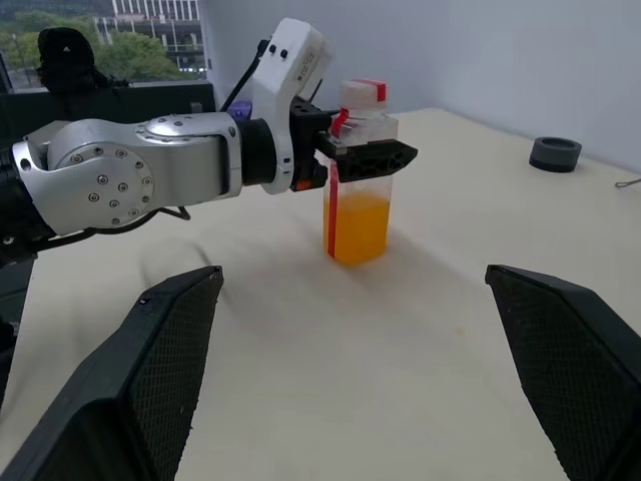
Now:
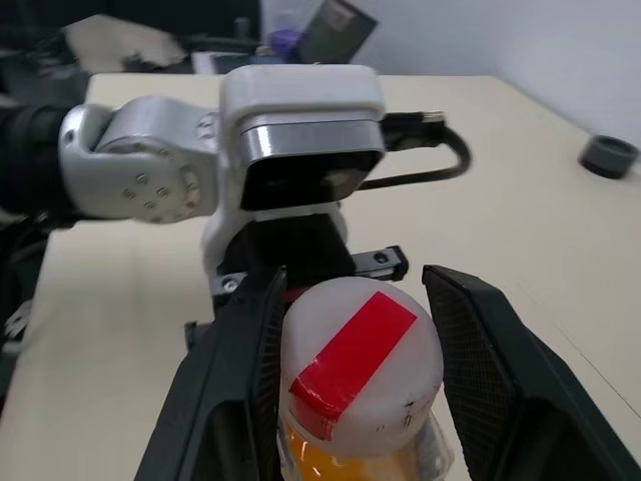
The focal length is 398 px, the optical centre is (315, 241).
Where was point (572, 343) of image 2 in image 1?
hidden
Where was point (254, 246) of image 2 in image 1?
moved
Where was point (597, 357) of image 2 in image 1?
hidden
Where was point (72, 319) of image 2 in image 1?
[55, 378]
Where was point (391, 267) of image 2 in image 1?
moved
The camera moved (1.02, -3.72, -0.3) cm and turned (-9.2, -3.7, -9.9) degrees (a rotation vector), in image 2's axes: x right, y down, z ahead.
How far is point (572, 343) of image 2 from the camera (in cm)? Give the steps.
Same point in image 1: hidden, so can't triangulate
Estimated depth ≈ 31.1 cm
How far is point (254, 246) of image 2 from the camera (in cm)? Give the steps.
Same point in image 1: it moved, so can't triangulate
Estimated depth ≈ 14.7 cm
